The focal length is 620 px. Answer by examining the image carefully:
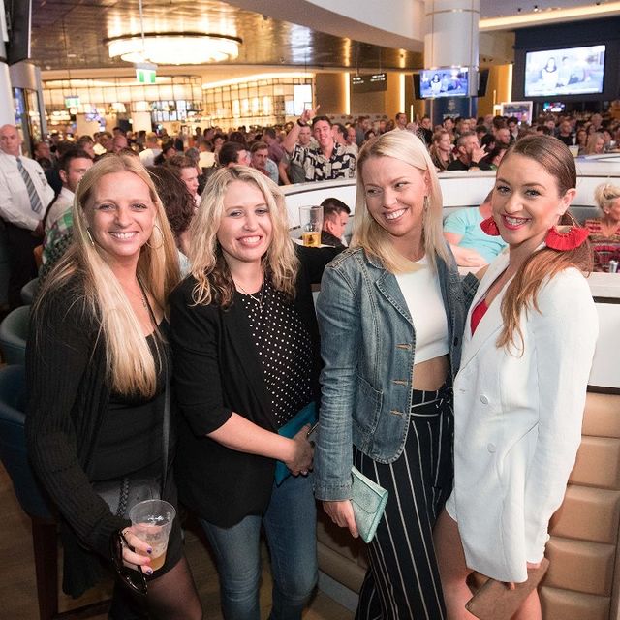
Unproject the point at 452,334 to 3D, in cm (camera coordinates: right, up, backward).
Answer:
(37, -6, -161)

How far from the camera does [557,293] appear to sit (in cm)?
129

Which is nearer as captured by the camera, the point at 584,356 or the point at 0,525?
the point at 584,356

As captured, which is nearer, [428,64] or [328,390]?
[328,390]

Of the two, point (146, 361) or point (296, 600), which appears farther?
point (296, 600)

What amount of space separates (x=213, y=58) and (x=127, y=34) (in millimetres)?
2686

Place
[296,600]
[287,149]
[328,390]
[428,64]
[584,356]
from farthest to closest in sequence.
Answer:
[428,64]
[287,149]
[296,600]
[328,390]
[584,356]

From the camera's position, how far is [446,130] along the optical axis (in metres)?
10.7

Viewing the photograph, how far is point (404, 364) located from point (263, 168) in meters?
5.80

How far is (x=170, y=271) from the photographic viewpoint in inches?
72.1

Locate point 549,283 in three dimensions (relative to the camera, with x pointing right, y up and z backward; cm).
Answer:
(50, 6, -130)

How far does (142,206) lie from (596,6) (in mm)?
18116

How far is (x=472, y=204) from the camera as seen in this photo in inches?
246

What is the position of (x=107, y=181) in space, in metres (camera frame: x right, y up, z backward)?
(-0.53, 0.33, -1.61)

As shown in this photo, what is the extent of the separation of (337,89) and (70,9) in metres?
19.4

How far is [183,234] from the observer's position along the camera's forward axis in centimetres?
278

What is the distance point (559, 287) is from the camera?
1.29 m

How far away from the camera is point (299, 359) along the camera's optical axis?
1.74 metres

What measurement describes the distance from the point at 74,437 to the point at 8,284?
16.3 ft

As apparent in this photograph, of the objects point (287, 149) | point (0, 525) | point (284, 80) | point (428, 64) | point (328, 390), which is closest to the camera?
point (328, 390)

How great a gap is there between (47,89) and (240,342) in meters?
34.4

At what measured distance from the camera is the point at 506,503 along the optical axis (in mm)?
1397

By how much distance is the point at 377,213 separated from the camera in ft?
5.08
